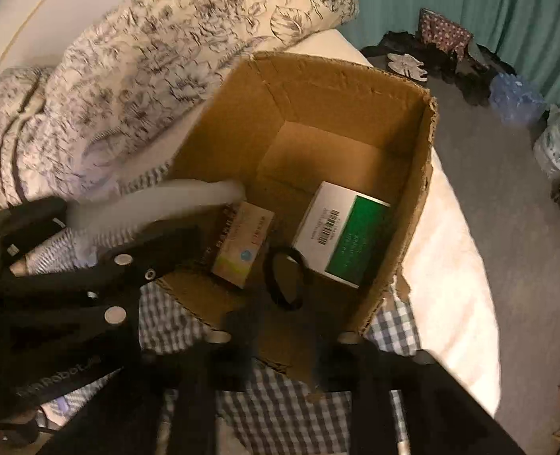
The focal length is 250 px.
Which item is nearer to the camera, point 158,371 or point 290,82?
point 158,371

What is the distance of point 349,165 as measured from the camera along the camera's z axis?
29.9 centimetres

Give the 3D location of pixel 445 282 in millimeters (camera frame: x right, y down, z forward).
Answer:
(196, 65, 237)

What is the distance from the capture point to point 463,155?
0.79 m

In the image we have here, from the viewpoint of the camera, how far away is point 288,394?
0.813ft

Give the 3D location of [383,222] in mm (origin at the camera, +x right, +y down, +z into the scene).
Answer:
(92, -5, 205)

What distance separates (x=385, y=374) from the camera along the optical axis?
0.06m

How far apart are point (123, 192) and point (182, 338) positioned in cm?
30.8

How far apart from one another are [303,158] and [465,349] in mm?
330

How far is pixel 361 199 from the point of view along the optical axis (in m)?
0.21

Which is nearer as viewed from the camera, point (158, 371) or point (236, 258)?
point (158, 371)

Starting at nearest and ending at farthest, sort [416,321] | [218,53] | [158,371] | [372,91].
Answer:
[158,371]
[372,91]
[416,321]
[218,53]

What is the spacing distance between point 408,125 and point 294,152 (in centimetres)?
15.8

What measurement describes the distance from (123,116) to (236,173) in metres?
0.28

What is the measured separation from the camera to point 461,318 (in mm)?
219

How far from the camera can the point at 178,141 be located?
1.305ft

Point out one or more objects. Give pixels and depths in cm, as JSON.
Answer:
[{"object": "floral-print cream duvet", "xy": [144, 64], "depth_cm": 33.1}, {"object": "blue-and-white checked cloth", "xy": [283, 402], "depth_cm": 24.6}]

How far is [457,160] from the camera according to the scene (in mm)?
794
